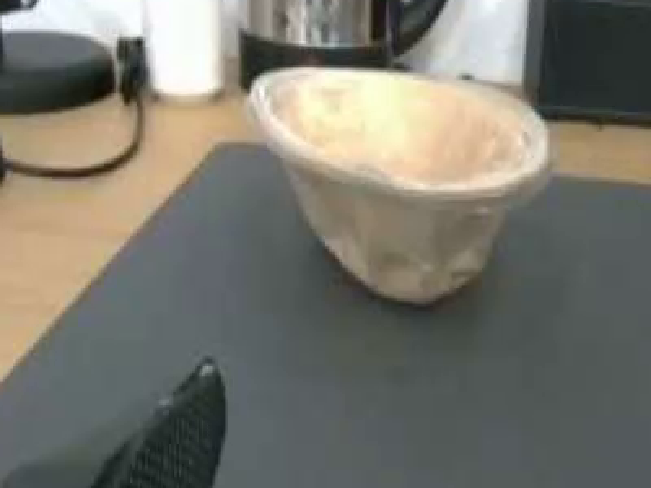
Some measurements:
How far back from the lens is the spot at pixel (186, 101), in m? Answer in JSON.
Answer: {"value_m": 0.714}
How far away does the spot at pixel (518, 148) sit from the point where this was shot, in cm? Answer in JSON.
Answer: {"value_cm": 41.2}
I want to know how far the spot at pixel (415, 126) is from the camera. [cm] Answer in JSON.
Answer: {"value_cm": 49.9}
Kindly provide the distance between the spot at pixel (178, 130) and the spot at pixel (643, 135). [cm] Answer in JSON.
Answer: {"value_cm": 39.6}
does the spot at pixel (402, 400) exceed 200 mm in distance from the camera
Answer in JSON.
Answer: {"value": true}
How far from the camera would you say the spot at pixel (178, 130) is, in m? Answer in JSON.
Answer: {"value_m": 0.651}
